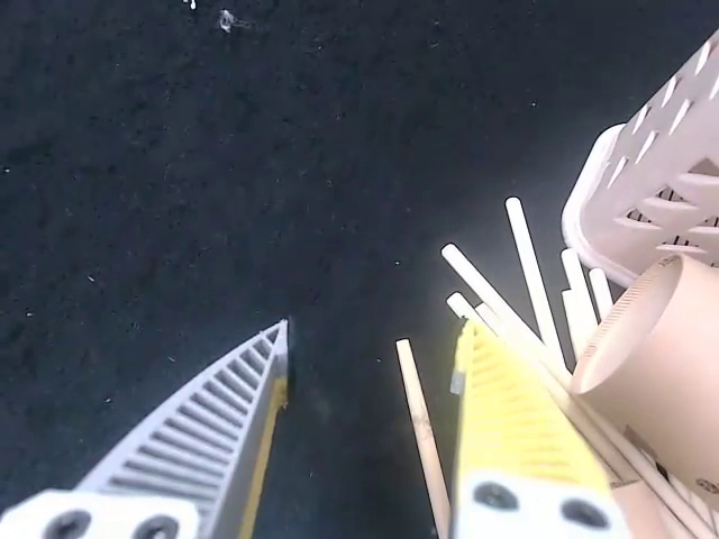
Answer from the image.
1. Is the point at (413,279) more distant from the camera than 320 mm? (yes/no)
no
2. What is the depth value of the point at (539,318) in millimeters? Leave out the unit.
197
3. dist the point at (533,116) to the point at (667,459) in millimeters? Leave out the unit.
152
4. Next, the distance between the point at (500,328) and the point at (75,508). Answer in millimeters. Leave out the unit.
153
